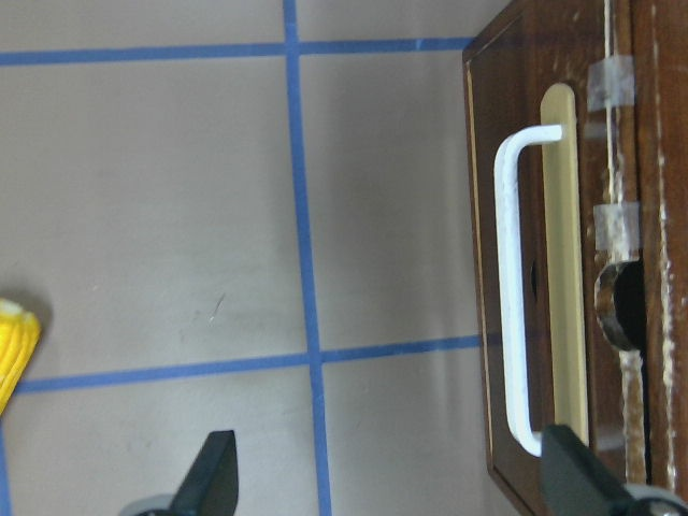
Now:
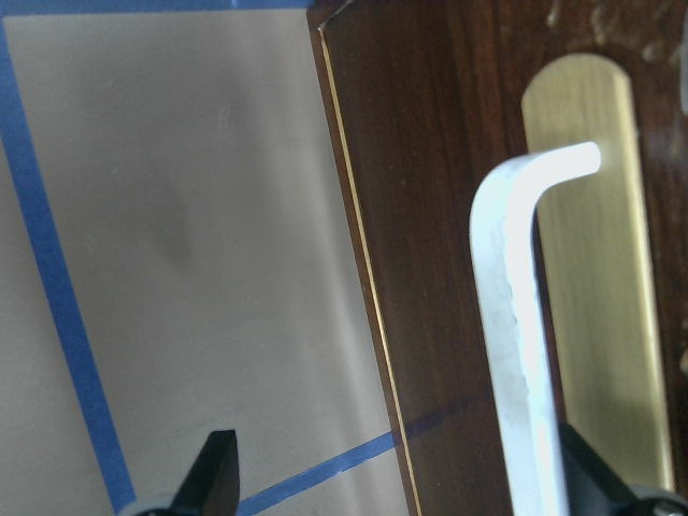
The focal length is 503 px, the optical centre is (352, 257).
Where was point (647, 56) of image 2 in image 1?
[580, 85]
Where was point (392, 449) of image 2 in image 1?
[476, 348]
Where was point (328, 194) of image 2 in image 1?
[458, 167]
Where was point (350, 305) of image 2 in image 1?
[462, 242]
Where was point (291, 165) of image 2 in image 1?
[437, 146]
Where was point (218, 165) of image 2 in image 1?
[393, 141]
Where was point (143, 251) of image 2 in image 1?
[345, 183]
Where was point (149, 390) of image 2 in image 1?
[334, 263]
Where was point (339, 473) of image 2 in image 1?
[436, 350]
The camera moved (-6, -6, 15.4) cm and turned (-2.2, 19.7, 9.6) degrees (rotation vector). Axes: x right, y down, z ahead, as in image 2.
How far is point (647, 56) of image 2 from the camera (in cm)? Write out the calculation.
Same point in image 1: (580, 85)
Lens distortion: small
Without the rotation = (580, 85) rotated by (2.2, -19.7, -9.6) degrees = (365, 58)
Parallax in x = 365 - 647 = -282 px
Pixels from centre = 365 - 352 = 13 px
Depth = (focal length * move right - pixels from centre * move ahead) / parallax = (503 * (-6) - 13 * 15.4) / (-282) = (-3018 - 200.2) / (-282) = -3218.2 / (-282) = 11.4 cm
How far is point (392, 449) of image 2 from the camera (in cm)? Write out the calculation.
Same point in image 1: (476, 348)
Lens distortion: small
Without the rotation = (476, 348) rotated by (2.2, -19.7, -9.6) degrees = (312, 319)
Parallax in y = 319 - 449 = -130 px
Pixels from centre = 319 - 257 = 62 px
Depth = (focal length * move down - pixels from centre * move ahead) / parallax = (503 * (-6) - 62 * 15.4) / (-130) = (-3018 - 954.8) / (-130) = -3972.8 / (-130) = 30.6 cm
